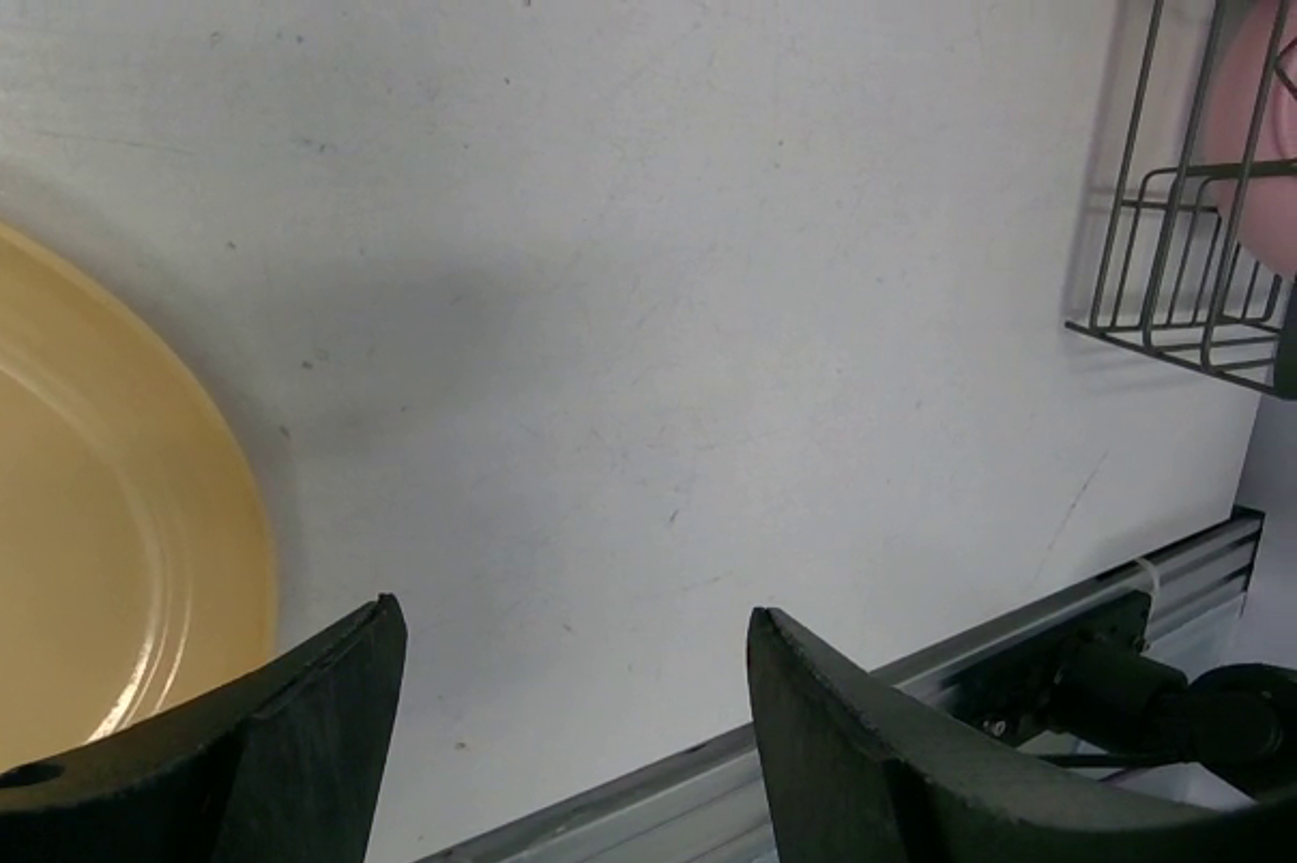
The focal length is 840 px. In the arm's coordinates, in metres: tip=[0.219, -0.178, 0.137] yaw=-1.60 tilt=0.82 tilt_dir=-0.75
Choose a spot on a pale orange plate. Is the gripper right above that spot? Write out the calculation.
Pale orange plate: pixel (101, 563)
Going straight down, the gripper lands at: (342, 473)
Error right in the image ≈ -0.066 m
Error up in the image ≈ -0.015 m
Image right, in the arm's axes = (cos(yaw), sin(yaw)) = (cos(-1.60), sin(-1.60)) = (-0.029, -1.000)
Image up, in the arm's axes = (-sin(yaw), cos(yaw)) = (1.000, -0.029)
Move = error right × image right + error up × image up = -0.066 × (-0.029, -1.000) + (-0.015) × (1.000, -0.029) = (-0.013, 0.066) m
Target = tip + move = (0.219, -0.178) + (-0.013, 0.066) = (0.206, -0.112) m
Distance to move = √((-0.013)² + 0.066²) = 0.067 m
Lined up (within 0.02 m)? 0.067 ≥ 0.02, so no
